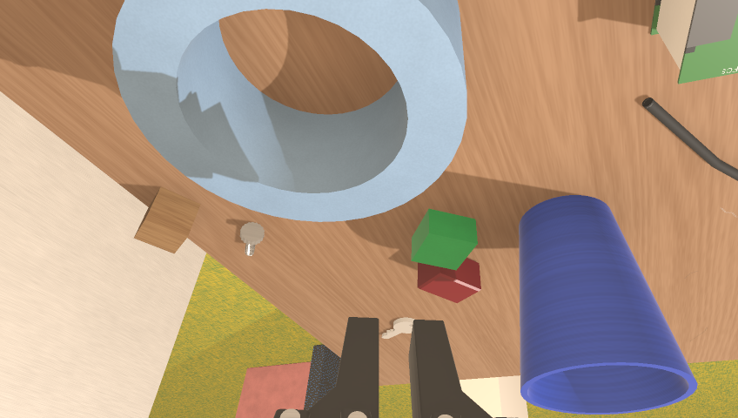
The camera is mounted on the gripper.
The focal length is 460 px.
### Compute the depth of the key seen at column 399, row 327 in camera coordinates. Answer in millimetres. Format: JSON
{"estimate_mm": 378}

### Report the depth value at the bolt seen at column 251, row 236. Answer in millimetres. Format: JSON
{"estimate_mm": 277}

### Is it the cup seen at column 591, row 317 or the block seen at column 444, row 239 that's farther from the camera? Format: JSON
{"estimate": "block"}

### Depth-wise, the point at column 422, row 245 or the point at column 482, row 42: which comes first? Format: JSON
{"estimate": "point at column 482, row 42"}

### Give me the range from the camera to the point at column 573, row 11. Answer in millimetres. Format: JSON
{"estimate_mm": 166}

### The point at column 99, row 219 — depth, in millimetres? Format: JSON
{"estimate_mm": 640}

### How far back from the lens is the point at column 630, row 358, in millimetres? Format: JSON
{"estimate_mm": 177}

